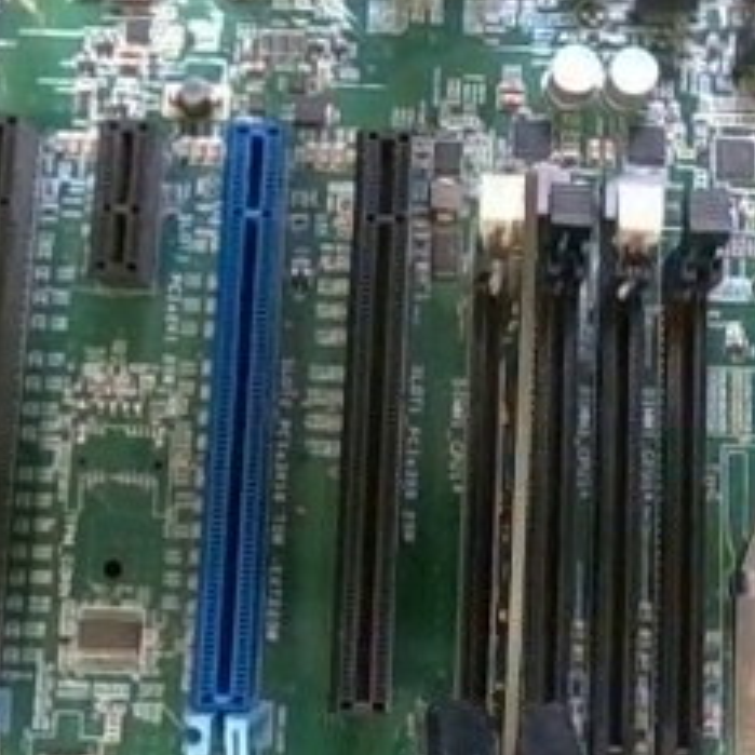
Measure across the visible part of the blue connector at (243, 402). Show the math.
Actual size ≈ 8.9 cm
Opposite edges: (224, 718), (261, 122)
Apparent size = √((261 − 224)² + (718 − 122)²) = 597 px
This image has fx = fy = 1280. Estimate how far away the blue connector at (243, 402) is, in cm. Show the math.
Distance from the camera = focal length × actual size ÷ apparent size = 1280 × 8.9 ÷ 597 = 19.1 cm
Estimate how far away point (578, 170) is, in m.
0.206
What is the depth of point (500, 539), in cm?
19.6
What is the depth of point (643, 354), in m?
0.199
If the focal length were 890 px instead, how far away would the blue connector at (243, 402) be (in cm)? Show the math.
Distance from the camera = focal length × actual size ÷ apparent size = 890 × 8.9 ÷ 597 = 13.3 cm
